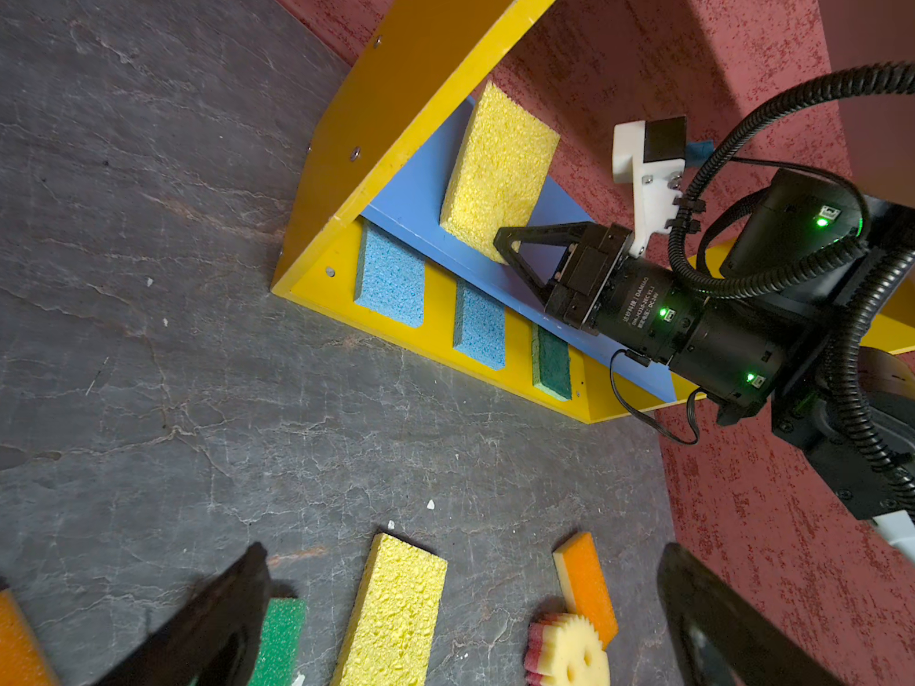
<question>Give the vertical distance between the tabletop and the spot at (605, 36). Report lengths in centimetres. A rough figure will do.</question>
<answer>24</answer>
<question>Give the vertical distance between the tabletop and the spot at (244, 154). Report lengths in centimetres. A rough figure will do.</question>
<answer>0</answer>
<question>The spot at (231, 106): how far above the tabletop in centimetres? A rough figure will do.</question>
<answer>0</answer>
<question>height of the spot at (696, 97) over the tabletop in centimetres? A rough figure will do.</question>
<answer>29</answer>
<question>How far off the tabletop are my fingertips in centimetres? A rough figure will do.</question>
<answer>24</answer>
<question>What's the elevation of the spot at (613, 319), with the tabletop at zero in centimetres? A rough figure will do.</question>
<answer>22</answer>
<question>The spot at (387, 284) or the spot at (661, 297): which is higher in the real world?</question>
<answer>spot at (661, 297)</answer>
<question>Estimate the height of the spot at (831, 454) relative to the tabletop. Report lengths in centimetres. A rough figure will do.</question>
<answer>30</answer>
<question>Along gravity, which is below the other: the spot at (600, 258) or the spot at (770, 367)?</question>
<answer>spot at (600, 258)</answer>
